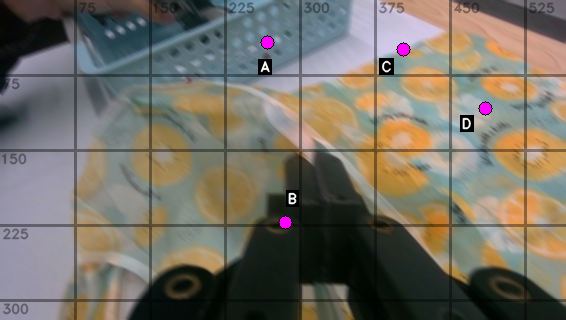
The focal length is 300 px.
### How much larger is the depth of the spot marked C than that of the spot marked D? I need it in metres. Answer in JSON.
{"result_m": 0.078}

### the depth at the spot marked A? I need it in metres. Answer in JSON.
{"result_m": 0.312}

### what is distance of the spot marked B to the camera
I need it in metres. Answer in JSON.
{"result_m": 0.078}

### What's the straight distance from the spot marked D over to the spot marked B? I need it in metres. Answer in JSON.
{"result_m": 0.267}

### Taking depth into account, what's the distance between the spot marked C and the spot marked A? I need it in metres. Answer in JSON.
{"result_m": 0.157}

